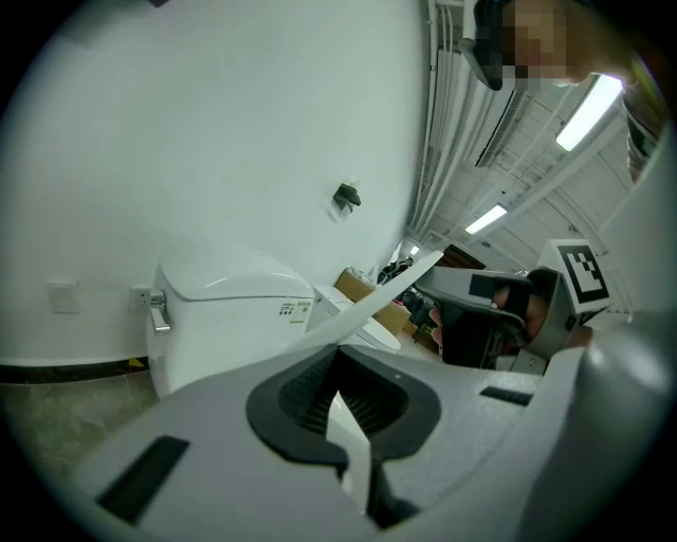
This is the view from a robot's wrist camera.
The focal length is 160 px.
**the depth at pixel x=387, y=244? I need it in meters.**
3.164m

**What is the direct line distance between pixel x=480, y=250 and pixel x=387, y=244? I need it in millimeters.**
2647mm

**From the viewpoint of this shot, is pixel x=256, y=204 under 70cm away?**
Yes

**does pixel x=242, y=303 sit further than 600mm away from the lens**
No

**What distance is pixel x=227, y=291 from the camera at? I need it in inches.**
9.0in

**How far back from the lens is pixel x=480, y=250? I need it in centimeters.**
327.8cm

